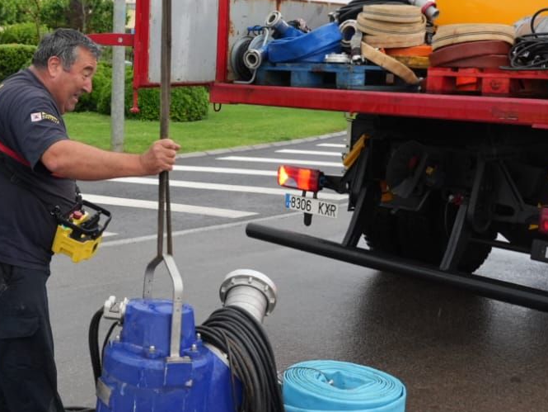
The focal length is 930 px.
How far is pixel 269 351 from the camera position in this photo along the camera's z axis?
3.43 meters

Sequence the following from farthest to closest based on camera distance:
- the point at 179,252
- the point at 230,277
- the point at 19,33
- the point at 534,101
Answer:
the point at 19,33, the point at 179,252, the point at 534,101, the point at 230,277

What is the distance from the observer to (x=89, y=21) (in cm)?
3184

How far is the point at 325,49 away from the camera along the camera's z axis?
233 inches

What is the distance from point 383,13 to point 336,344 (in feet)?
6.79

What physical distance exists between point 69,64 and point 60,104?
0.17 meters

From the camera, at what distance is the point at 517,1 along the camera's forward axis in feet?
21.2

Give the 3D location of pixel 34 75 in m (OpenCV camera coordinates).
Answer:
(-0.91, -0.49, 3.45)

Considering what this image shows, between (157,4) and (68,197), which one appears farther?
(157,4)

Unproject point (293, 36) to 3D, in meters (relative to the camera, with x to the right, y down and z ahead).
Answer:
(0.12, -1.10, 6.12)

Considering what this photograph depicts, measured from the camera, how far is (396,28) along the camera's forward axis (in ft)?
19.5

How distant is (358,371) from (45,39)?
2159 millimetres

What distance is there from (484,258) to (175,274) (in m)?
4.87

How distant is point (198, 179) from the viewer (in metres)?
12.5

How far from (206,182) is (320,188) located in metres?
6.01

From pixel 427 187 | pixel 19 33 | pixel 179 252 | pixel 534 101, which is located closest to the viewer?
pixel 534 101

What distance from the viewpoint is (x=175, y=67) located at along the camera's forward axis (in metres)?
5.94

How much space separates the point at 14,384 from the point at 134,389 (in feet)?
1.85

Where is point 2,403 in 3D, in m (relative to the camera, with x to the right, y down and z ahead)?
(-1.06, 0.77, 3.58)

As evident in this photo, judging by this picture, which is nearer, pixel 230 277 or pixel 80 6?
pixel 230 277

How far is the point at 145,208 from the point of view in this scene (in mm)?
10367

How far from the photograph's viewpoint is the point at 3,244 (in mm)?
3321

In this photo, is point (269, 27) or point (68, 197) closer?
point (68, 197)
